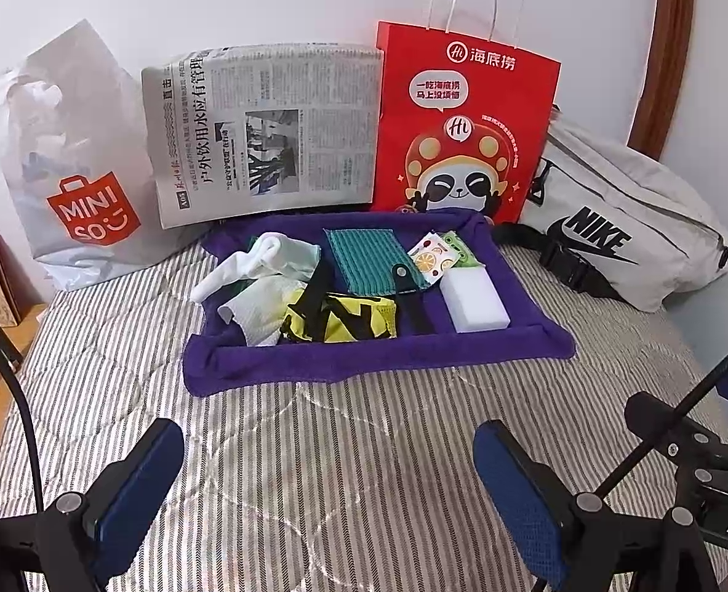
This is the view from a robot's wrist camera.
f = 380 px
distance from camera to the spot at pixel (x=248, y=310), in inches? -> 13 in
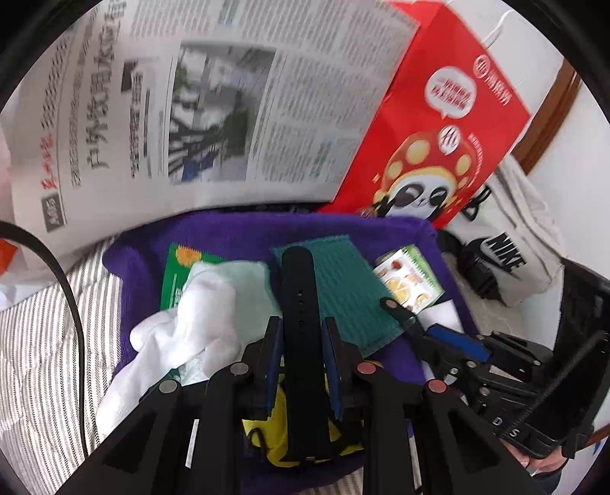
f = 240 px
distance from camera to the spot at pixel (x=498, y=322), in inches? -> 12 in
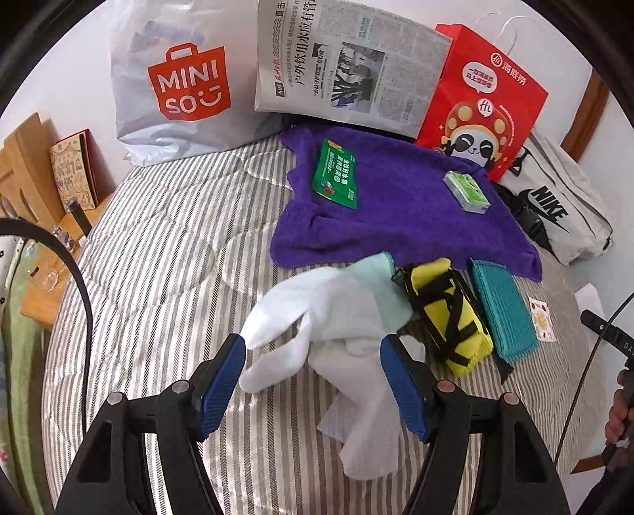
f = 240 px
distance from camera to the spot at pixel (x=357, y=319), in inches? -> 6 in
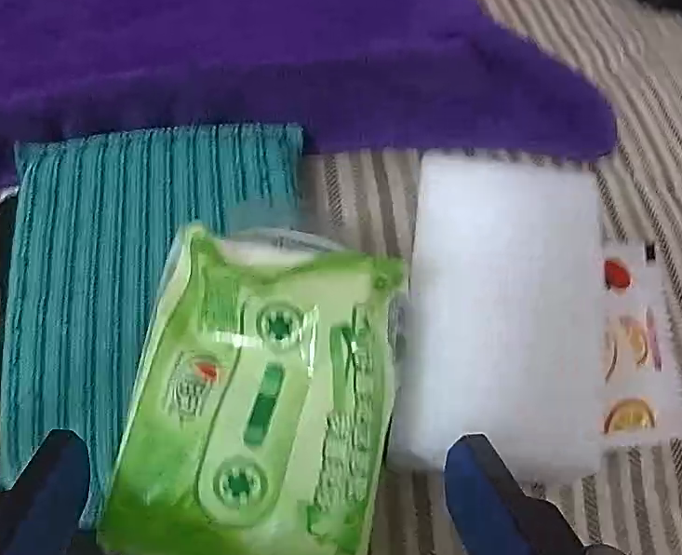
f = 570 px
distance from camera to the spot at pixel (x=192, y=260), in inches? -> 5 in
